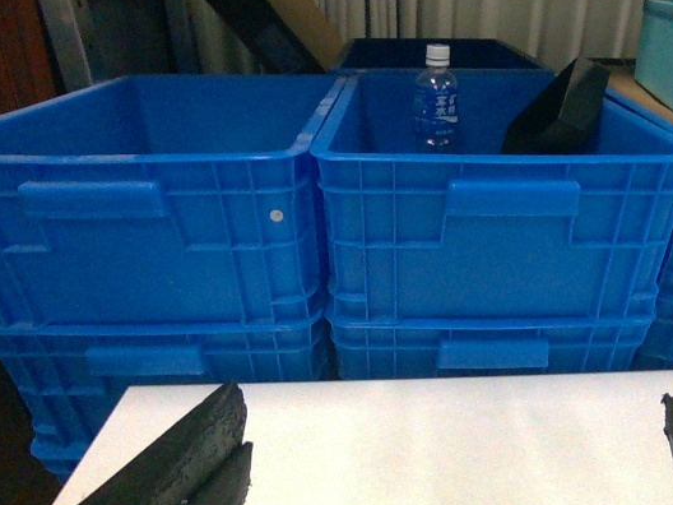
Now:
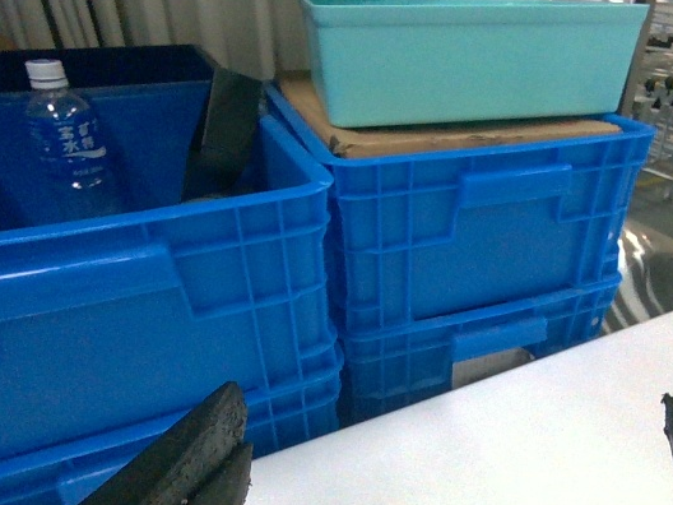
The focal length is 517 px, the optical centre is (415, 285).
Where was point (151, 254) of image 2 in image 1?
[569, 187]
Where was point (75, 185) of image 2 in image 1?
[430, 142]
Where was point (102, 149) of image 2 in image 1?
[456, 117]
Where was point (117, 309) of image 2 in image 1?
[525, 225]
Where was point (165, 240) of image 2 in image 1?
[575, 179]
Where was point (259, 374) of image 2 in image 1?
[594, 303]
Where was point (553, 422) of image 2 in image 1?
out of view
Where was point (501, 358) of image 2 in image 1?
out of view
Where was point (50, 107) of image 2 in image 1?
[432, 80]
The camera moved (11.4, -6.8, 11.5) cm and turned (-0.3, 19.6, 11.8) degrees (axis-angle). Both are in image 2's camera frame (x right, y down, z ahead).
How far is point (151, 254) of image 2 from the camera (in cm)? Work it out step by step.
Match in image 1: (569, 187)
Lens distortion: small
Corrected for the turn = (569, 187) rotated by (0.3, -19.6, -11.8) degrees = (366, 177)
Parallax in x = 366 - 151 = 215 px
Pixels from centre = 366 - 415 = -49 px
Depth = (focal length * move right - pixels from centre * move ahead) / parallax = (517 * 11.4 - (-49) * 11.5) / 215 = (5893.8 - (-563.5)) / 215 = 6457.3 / 215 = 30.0 cm
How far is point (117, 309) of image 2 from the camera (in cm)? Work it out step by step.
Match in image 1: (525, 225)
Lens distortion: small
Corrected for the turn = (525, 225) rotated by (0.3, -19.6, -11.8) degrees = (333, 220)
Parallax in x = 333 - 117 = 216 px
Pixels from centre = 333 - 415 = -82 px
Depth = (focal length * move right - pixels from centre * move ahead) / parallax = (517 * 11.4 - (-82) * 11.5) / 216 = (5893.8 - (-943)) / 216 = 6836.8 / 216 = 31.7 cm
